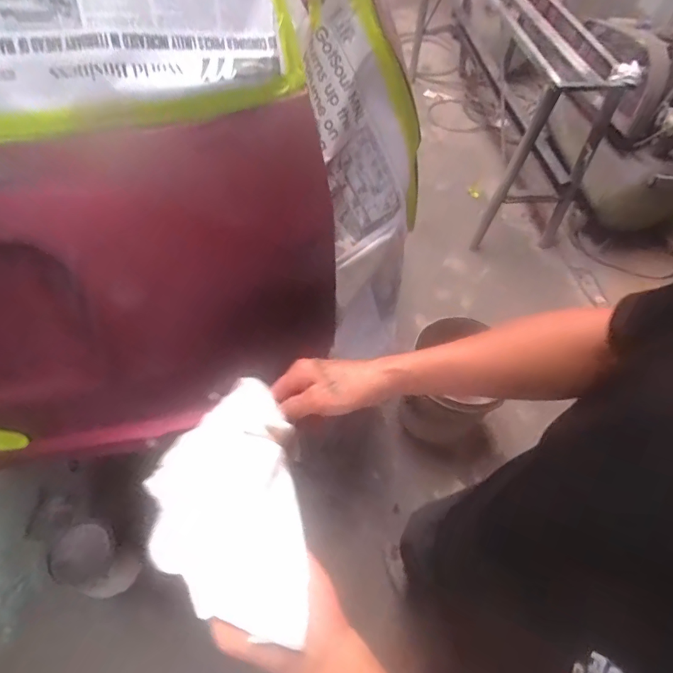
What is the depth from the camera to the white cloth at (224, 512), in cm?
36.6
